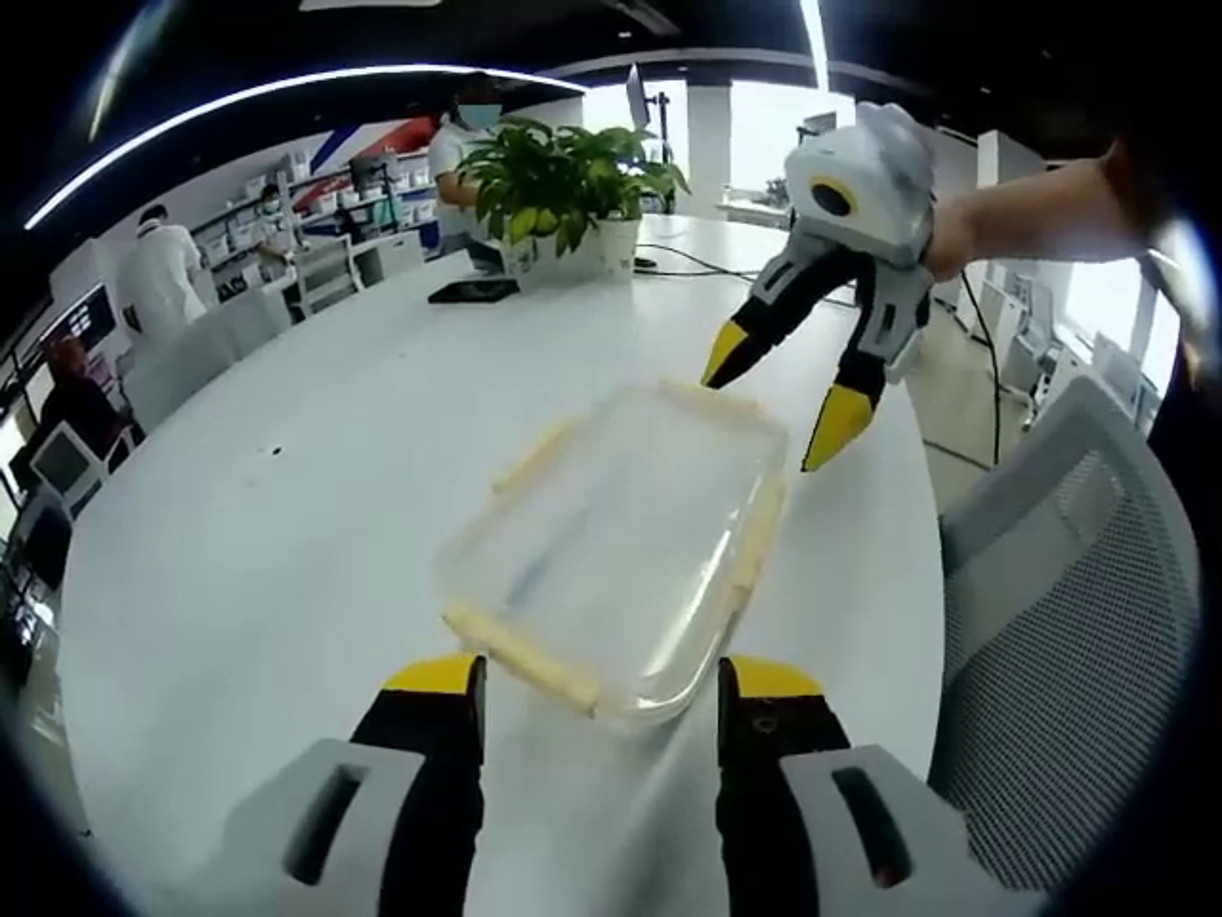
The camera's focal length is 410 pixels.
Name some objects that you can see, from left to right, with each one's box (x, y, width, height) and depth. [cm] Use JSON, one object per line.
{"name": "black smartphone", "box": [428, 279, 91, 25], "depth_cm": 62.7}
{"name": "green potted plant", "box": [460, 118, 229, 159], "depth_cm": 55.3}

